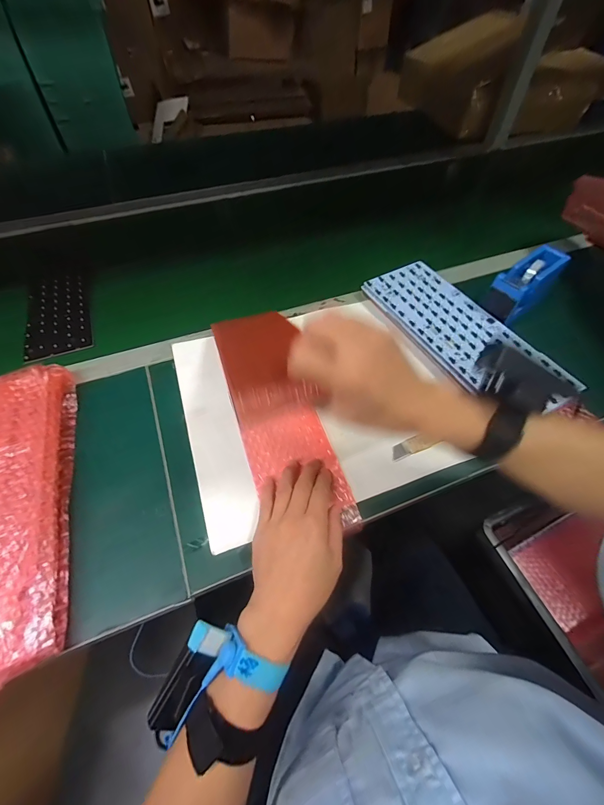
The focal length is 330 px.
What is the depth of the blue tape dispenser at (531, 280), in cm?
49.5
